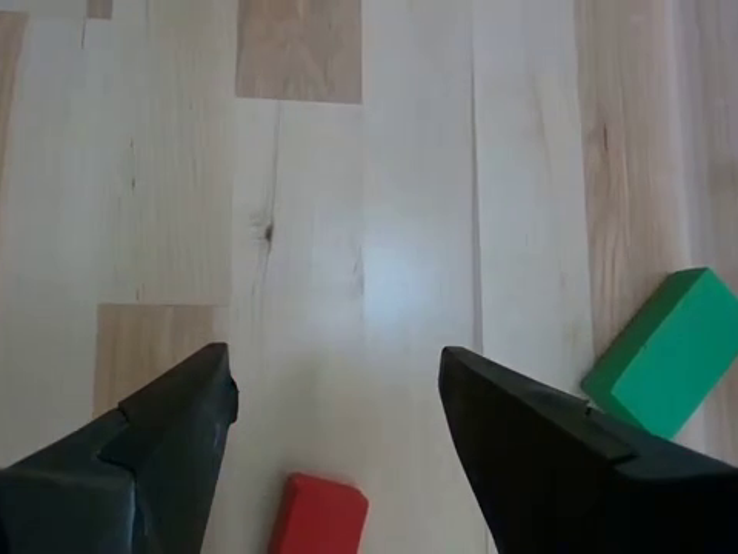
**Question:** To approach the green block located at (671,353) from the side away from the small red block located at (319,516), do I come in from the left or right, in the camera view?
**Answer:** right

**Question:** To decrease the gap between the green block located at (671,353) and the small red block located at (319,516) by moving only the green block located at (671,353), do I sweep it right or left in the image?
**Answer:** left

